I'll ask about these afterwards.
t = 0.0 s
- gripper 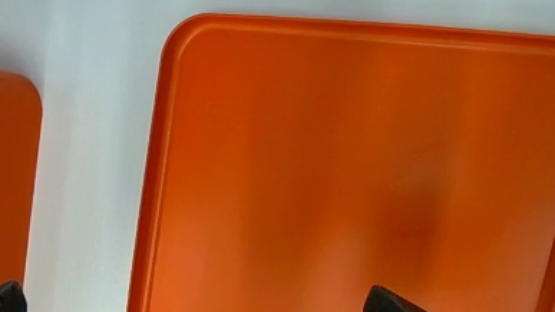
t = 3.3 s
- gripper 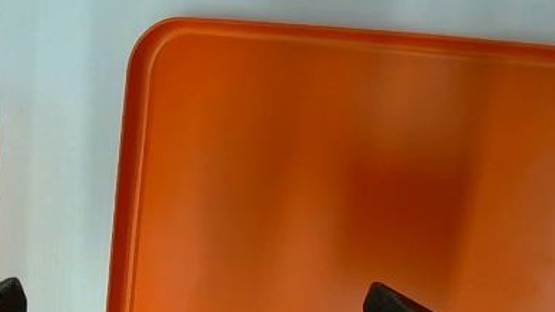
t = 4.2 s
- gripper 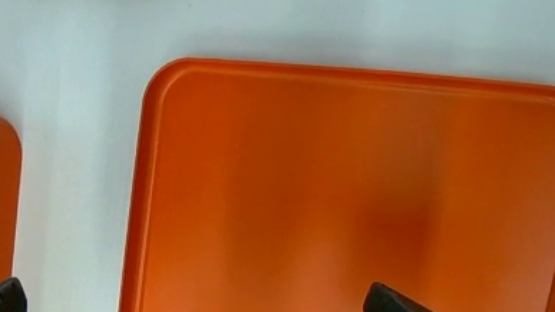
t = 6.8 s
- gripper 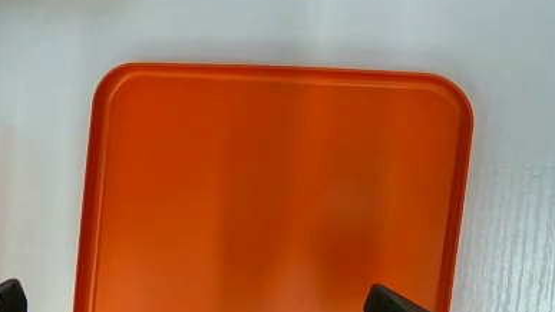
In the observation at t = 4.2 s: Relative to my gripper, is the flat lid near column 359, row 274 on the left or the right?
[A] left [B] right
B
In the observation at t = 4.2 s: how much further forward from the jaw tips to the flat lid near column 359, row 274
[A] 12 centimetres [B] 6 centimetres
B
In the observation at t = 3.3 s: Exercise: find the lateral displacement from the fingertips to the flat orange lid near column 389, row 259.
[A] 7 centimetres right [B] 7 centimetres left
A
